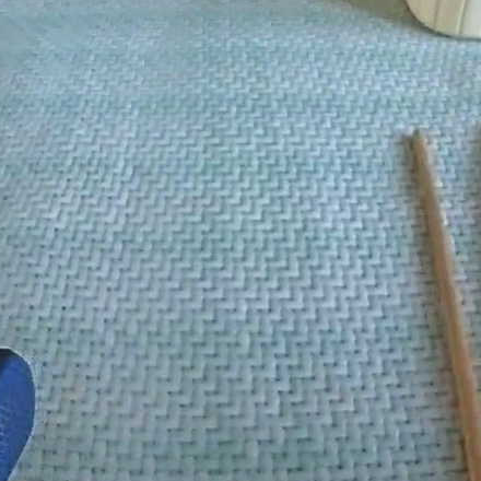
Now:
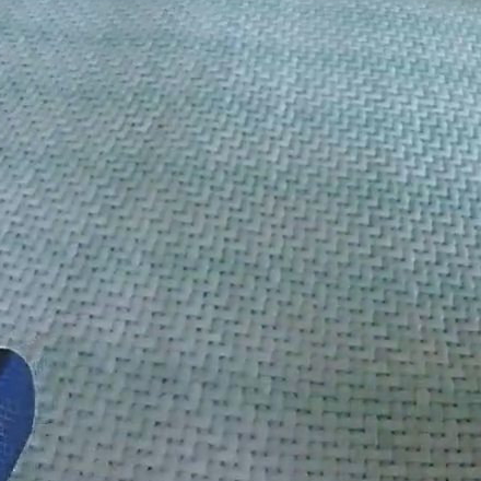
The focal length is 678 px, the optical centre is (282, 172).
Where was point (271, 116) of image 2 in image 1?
[110, 175]
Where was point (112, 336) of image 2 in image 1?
out of view
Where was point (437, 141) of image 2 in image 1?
[275, 180]
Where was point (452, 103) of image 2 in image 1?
[292, 137]
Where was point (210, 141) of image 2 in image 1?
[50, 208]
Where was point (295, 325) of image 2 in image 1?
[128, 387]
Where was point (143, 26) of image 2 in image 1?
out of view
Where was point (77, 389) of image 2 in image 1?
out of view
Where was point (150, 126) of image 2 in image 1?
out of view
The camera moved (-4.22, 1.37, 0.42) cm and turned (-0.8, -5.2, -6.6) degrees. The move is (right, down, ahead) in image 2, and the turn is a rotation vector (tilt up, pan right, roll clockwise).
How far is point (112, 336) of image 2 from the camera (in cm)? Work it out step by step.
Same point in image 1: out of view, so can't triangulate
Estimated depth ≈ 19.9 cm
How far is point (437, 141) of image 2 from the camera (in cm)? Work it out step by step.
Same point in image 1: (275, 180)
Lens distortion: small
Without the rotation = (275, 180) rotated by (0.8, 5.2, 6.6) degrees = (336, 173)
Disparity in x = 336 − 437 = -101 px
Pixels from centre = 336 − 282 = 54 px
Depth = (focal length × move right − pixels from centre × move ahead) ÷ disparity = (678 × (-4.22) − 54 × 0.42) ÷ (-101) = (-2861.16 − 22.68) ÷ (-101) = -2883.84 ÷ (-101) = 28.6 cm
